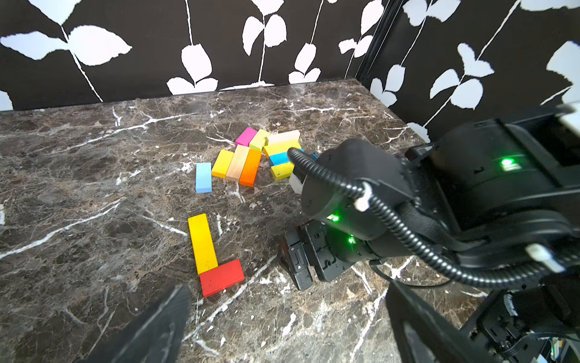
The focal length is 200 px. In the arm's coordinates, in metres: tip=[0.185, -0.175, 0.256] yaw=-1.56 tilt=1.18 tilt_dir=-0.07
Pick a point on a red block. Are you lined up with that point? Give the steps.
Red block: at (226, 275)
Where the gripper would land if lowered straight down: (249, 337)
Offset right in the image ≈ -0.043 m
Offset up in the image ≈ 0.068 m
Image right, in the arm's axes = (cos(yaw), sin(yaw)) = (cos(-1.56), sin(-1.56)) = (0.011, -1.000)
Image up, in the arm's axes = (-sin(yaw), cos(yaw)) = (1.000, 0.011)
Move = offset right × image right + offset up × image up = -0.043 × (0.011, -1.000) + 0.068 × (1.000, 0.011) = (0.068, 0.044) m
Target = tip + move = (0.185, -0.175) + (0.068, 0.044) = (0.253, -0.131) m
Length of the move = √(0.068² + 0.044²) = 0.081 m
Lined up (within 0.02 m)? 0.081 ≥ 0.02, so no
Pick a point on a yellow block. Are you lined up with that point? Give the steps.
Yellow block: at (206, 261)
Where the gripper would land if lowered straight down: (249, 337)
Offset right in the image ≈ -0.076 m
Offset up in the image ≈ 0.086 m
Image right, in the arm's axes = (cos(yaw), sin(yaw)) = (cos(-1.56), sin(-1.56)) = (0.011, -1.000)
Image up, in the arm's axes = (-sin(yaw), cos(yaw)) = (1.000, 0.011)
Move = offset right × image right + offset up × image up = -0.076 × (0.011, -1.000) + 0.086 × (1.000, 0.011) = (0.085, 0.077) m
Target = tip + move = (0.185, -0.175) + (0.085, 0.077) = (0.270, -0.098) m
Length of the move = √(0.085² + 0.077²) = 0.115 m
Lined up (within 0.02 m)? 0.115 ≥ 0.02, so no
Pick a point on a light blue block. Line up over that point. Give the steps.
Light blue block: at (202, 167)
Where the gripper would land if lowered straight down: (249, 337)
Offset right in the image ≈ -0.125 m
Offset up in the image ≈ 0.258 m
Image right, in the arm's axes = (cos(yaw), sin(yaw)) = (cos(-1.56), sin(-1.56)) = (0.011, -1.000)
Image up, in the arm's axes = (-sin(yaw), cos(yaw)) = (1.000, 0.011)
Move = offset right × image right + offset up × image up = -0.125 × (0.011, -1.000) + 0.258 × (1.000, 0.011) = (0.257, 0.128) m
Target = tip + move = (0.185, -0.175) + (0.257, 0.128) = (0.442, -0.047) m
Length of the move = √(0.257² + 0.128²) = 0.287 m
Lined up before the move (within 0.02 m)? 0.287 ≥ 0.02, so no
